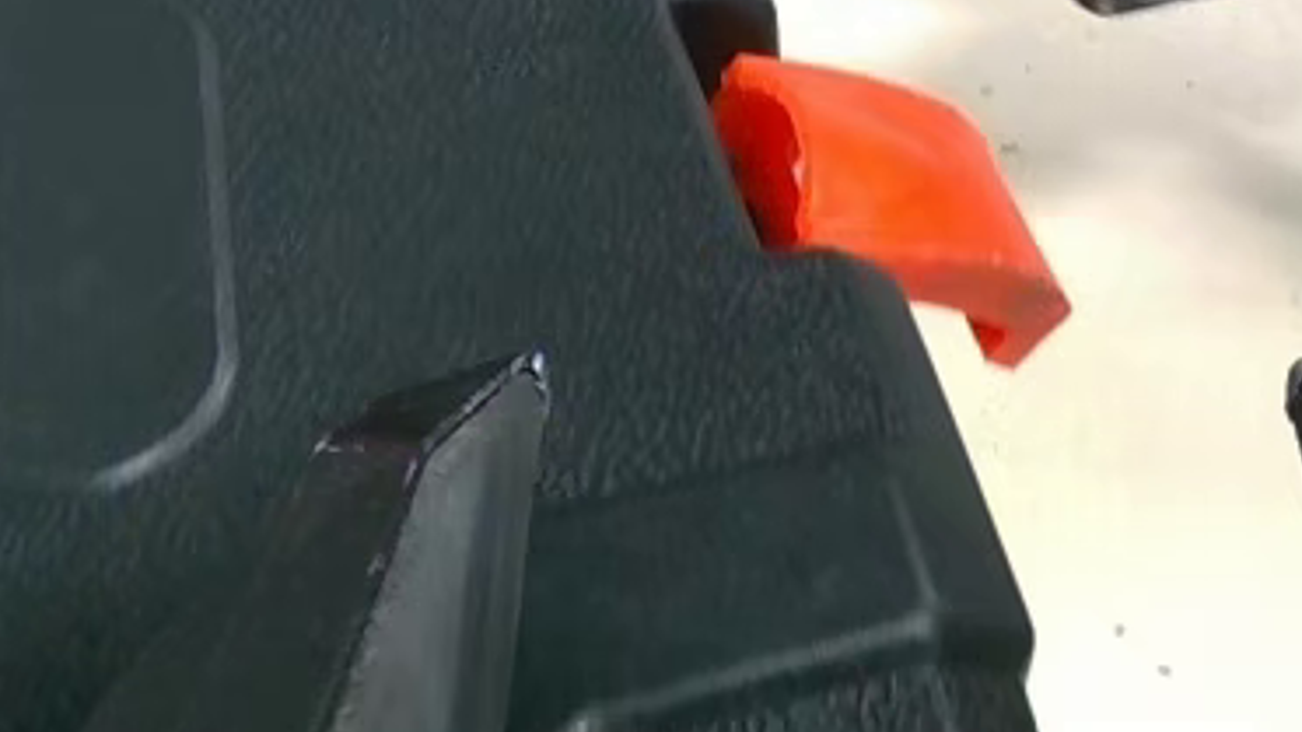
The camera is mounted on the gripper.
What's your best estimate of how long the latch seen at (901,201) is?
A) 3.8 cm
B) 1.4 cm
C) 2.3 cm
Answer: A
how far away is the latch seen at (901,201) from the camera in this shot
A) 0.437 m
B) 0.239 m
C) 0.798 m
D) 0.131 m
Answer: D
